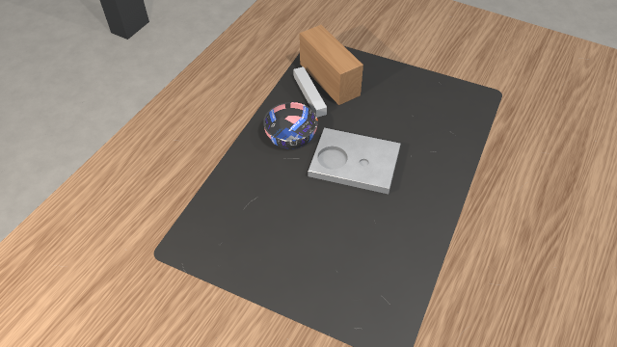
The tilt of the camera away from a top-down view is 39°.
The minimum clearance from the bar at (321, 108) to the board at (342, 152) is 3.6 cm.
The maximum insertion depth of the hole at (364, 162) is 0.4 cm.
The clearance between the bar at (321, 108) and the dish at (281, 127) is 0.9 cm.
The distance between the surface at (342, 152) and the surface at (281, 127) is 10.7 cm.
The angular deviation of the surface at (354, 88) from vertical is 0°.
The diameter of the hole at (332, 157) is 4.4 cm.
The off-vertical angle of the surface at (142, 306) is 90°.
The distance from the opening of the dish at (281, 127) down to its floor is 2.1 cm.
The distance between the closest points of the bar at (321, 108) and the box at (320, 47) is 0.8 cm.
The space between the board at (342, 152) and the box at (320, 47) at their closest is 6.5 cm.
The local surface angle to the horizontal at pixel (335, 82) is 90°.
